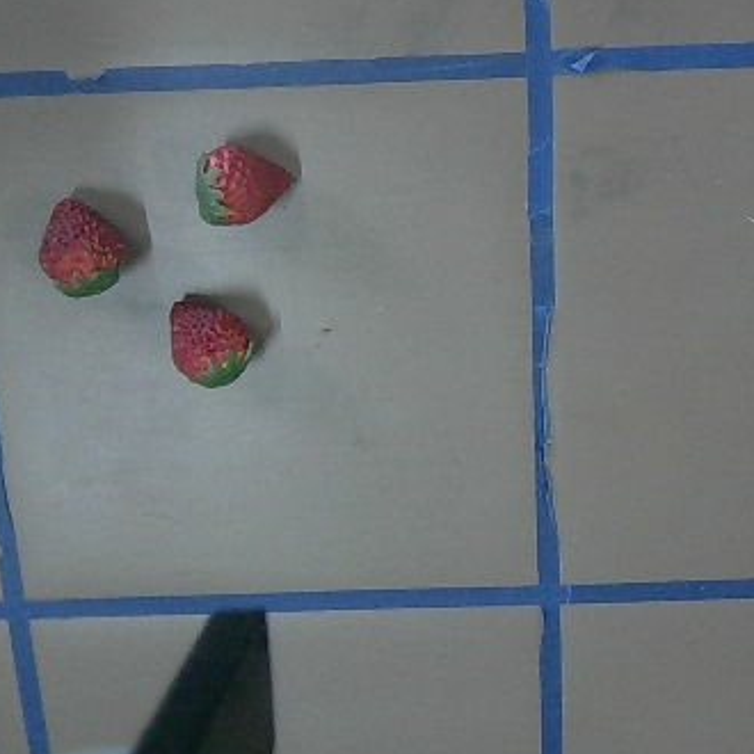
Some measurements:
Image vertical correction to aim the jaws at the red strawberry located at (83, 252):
up
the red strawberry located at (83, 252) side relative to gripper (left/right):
left
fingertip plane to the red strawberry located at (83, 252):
25.4 cm
